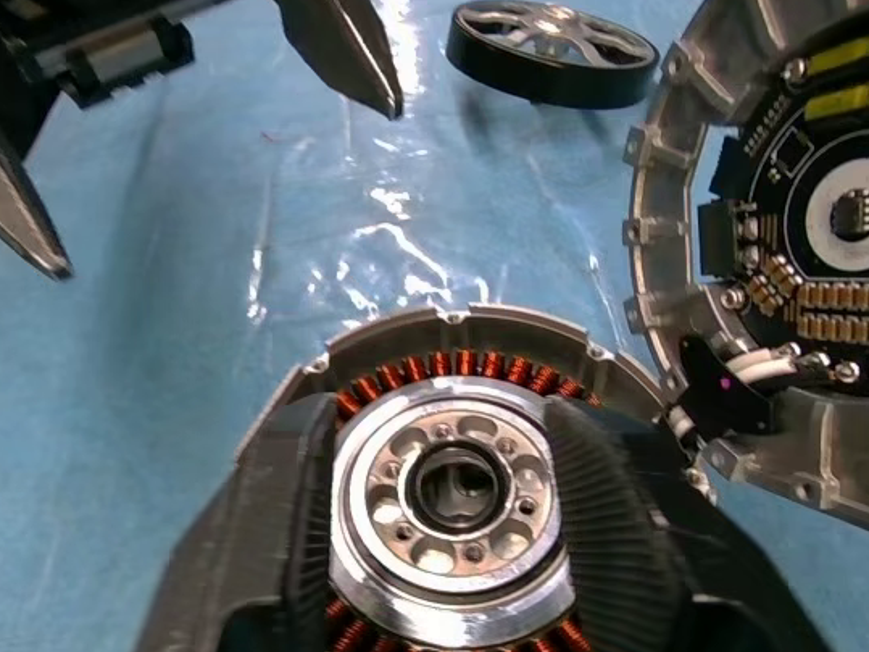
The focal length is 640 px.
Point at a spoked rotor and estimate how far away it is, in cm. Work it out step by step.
Position in the image: (548, 57)
Edges: (448, 33), (650, 76)
Span in the image = √((650 − 448)² + (76 − 33)²) = 207 px
True span ≈ 8.2 cm
Distance = focal length × true span / span in the image = 640 × 8.2 / 207 = 25.4 cm
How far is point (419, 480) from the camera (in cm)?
13.1
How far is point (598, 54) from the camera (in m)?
0.248
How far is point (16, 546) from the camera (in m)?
0.170
